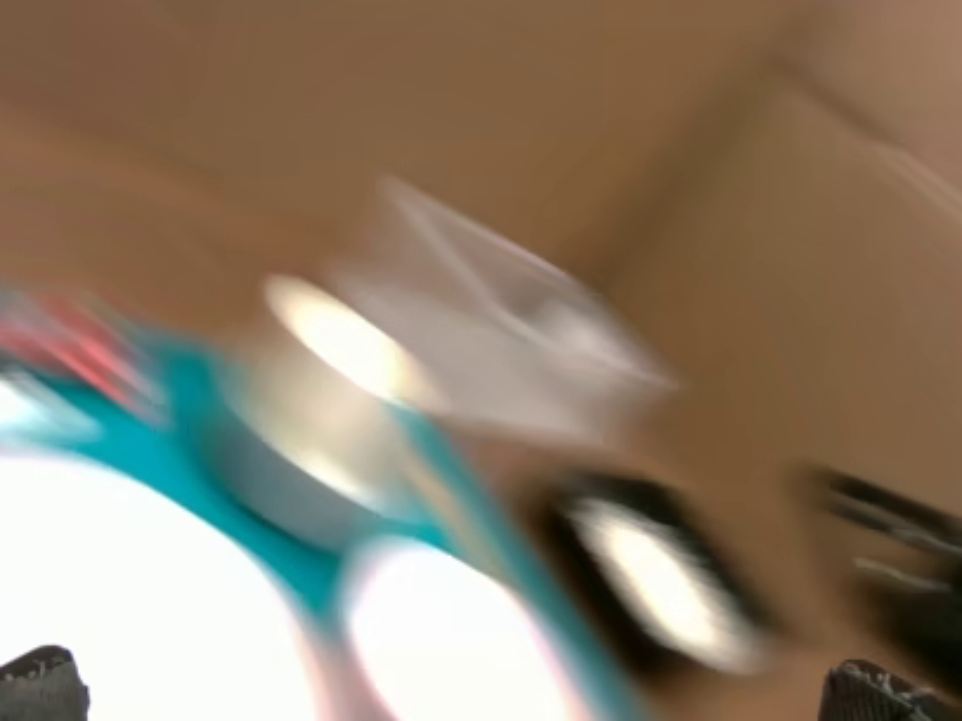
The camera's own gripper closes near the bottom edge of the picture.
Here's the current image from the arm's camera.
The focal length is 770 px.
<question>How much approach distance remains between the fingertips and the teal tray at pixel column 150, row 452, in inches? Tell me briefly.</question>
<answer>The teal tray: 9.8 inches.</answer>
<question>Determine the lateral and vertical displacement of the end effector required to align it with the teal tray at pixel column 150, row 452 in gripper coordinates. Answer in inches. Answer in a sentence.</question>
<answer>You'd move 5.7 inches left and 4.1 inches down.</answer>
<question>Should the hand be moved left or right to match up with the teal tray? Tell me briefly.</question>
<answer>Left, judging by the image.</answer>
